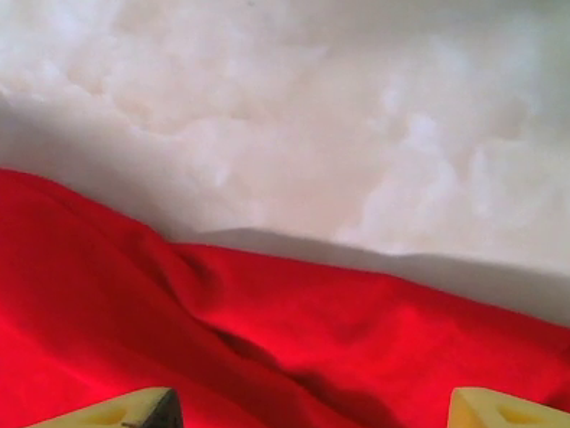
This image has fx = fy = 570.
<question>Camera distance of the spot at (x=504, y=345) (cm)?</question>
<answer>Around 14.0 cm.</answer>
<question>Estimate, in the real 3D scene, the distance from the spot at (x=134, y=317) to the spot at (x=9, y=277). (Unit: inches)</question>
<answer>Somewhere around 1.6 in.</answer>
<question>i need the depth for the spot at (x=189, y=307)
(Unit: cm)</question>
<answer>Somewhere near 18.2 cm.</answer>
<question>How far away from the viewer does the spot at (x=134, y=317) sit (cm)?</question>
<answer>Approximately 18.5 cm.</answer>
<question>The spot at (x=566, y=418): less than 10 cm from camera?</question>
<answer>Yes.</answer>
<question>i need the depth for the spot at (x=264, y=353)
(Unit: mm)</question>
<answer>Looks like 177 mm.</answer>
